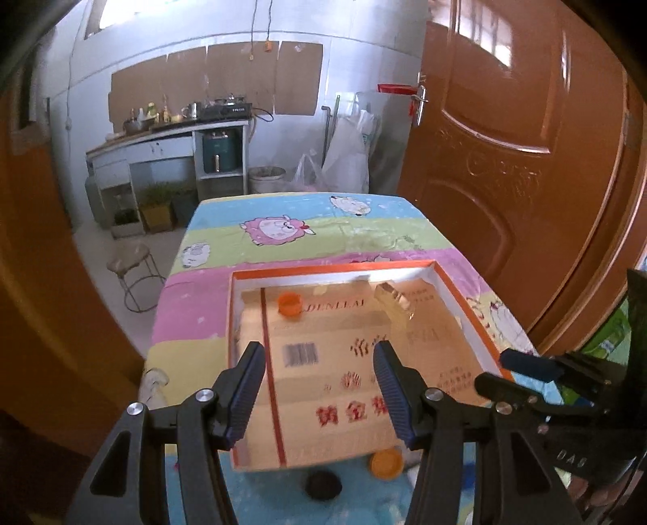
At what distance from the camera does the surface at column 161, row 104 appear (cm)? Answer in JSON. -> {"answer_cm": 126.4}
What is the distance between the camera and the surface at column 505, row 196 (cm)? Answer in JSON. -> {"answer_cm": 52.9}
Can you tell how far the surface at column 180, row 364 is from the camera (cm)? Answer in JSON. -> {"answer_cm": 22.6}
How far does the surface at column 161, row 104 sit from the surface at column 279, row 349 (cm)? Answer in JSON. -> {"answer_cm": 216.5}
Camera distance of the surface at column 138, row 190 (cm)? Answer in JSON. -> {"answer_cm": 133.3}
